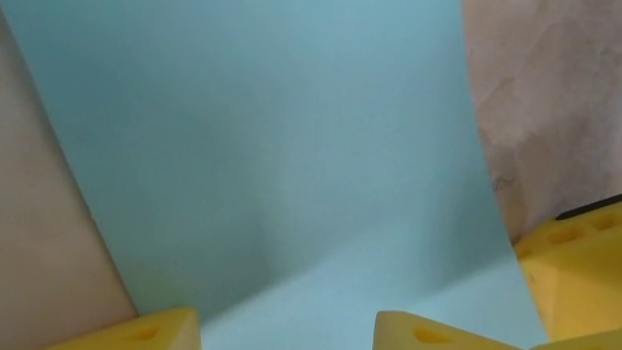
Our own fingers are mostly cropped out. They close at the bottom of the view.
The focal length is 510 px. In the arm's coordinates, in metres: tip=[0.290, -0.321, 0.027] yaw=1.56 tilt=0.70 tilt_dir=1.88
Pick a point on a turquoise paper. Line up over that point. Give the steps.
Turquoise paper: at (265, 93)
Where the gripper would land: (250, 306)
Error right in the picture ≈ 0.004 m
Error up in the picture ≈ 0.043 m
Picture right, in the arm's axes = (cos(yaw), sin(yaw)) = (cos(1.56), sin(1.56)) = (0.011, 1.000)
Picture up, in the arm's axes = (-sin(yaw), cos(yaw)) = (-1.000, 0.011)
Move = error right × picture right + error up × picture up = 0.004 × (0.011, 1.000) + 0.043 × (-1.000, 0.011) = (-0.043, 0.004) m
Target = tip + move = (0.290, -0.321) + (-0.043, 0.004) = (0.247, -0.317) m
Distance to move = √((-0.043)² + 0.004²) = 0.043 m
Lined up already (within 0.02 m)? 0.043 ≥ 0.02, so no
